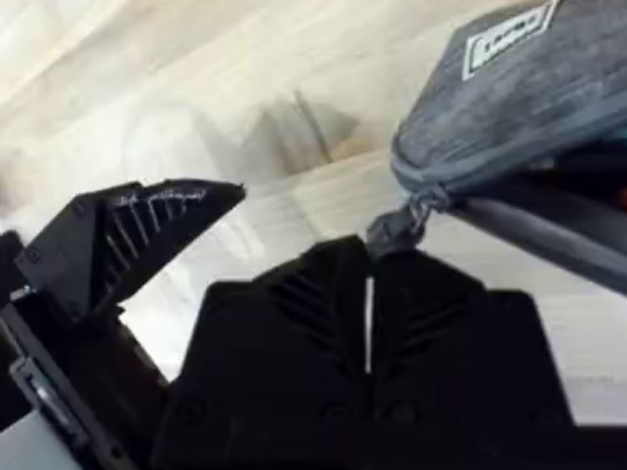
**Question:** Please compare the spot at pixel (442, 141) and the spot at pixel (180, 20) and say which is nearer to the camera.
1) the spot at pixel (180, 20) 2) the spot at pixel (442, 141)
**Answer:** 2

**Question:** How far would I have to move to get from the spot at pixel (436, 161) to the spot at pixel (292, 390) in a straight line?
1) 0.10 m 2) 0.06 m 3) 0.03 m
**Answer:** 1

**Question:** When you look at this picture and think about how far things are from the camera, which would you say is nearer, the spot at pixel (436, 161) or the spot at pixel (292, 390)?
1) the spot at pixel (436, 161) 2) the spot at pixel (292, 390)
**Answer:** 2

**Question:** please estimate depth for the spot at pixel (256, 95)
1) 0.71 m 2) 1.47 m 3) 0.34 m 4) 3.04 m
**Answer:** 3

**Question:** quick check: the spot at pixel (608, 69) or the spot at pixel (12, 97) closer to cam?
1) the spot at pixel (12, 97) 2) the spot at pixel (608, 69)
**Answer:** 2

